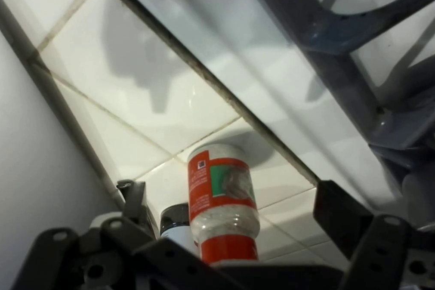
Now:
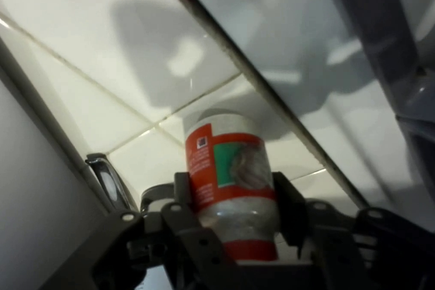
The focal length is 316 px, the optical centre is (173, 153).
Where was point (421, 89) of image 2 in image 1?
[382, 123]
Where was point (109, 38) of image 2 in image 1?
[141, 96]
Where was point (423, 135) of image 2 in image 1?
[390, 158]
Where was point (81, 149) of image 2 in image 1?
[113, 176]
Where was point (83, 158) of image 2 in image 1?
[114, 184]
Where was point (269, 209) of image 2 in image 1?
moved
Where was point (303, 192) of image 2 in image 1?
[299, 207]
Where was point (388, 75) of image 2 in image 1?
[354, 114]
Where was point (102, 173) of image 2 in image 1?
[129, 196]
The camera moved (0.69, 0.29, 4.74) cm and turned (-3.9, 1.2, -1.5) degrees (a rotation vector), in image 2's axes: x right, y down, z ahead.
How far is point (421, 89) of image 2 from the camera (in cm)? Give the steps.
In image 1: (382, 123)
Lens distortion: small
With the camera's turn undone = (382, 123) rotated by (3.9, -1.2, 1.5) degrees = (375, 107)
Disparity in x = 375 - 421 = -46 px
Pixels from centre = 375 - 173 = 202 px
Depth = (focal length * move right - pixels from centre * move ahead) / disparity = (316 * 0.69 - 202 * 4.74) / (-46) = (218.04 - 957.48) / (-46) = -739.44 / (-46) = 16.1 cm
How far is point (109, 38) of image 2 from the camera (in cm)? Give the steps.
In image 1: (141, 96)
Lens distortion: small
With the camera's turn undone = (141, 96) rotated by (3.9, -1.2, 1.5) degrees = (136, 72)
Disparity in y = 72 - 38 = 34 px
Pixels from centre = 72 - 153 = -81 px
Depth = (focal length * move down - pixels from centre * move ahead) / disparity = (316 * 0.29 - (-81) * 4.74) / 34 = (91.64 - (-383.94)) / 34 = 475.58 / 34 = 14.0 cm
